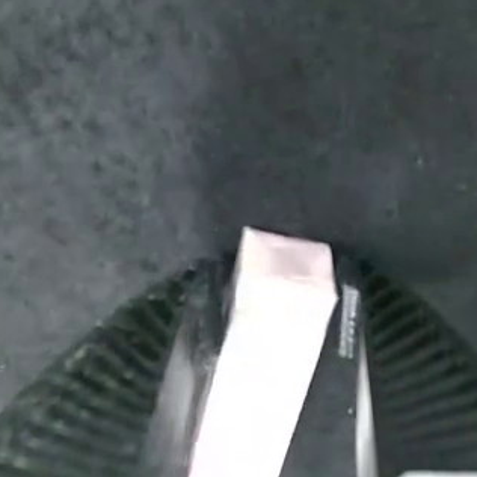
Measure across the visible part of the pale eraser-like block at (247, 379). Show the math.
Real size: about 1.7 cm
Edges: (215, 372), (306, 393)
Size in the image = sqrt((306 - 215)^2 + (393 - 372)^2) = 93 px
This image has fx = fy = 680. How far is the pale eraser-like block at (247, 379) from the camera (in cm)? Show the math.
Distance from the camera = focal length * real size / size in the image = 680 * 1.7 / 93 = 12.4 cm
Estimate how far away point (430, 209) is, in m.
0.113
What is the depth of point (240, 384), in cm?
12.2
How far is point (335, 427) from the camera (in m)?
0.142
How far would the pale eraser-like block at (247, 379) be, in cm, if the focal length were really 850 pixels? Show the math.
Distance from the camera = focal length * real size / size in the image = 850 * 1.7 / 93 = 15.5 cm
